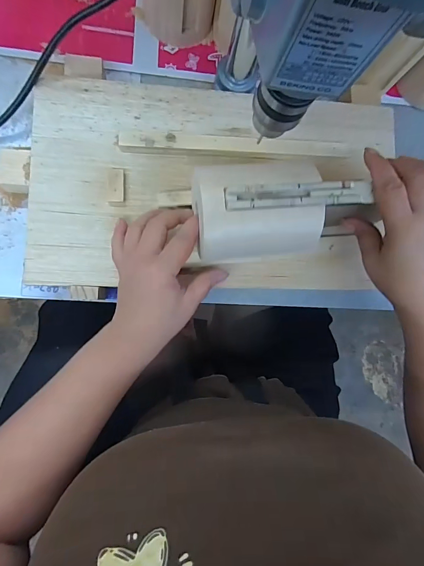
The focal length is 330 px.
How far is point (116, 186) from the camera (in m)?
0.32
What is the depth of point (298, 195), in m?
0.26
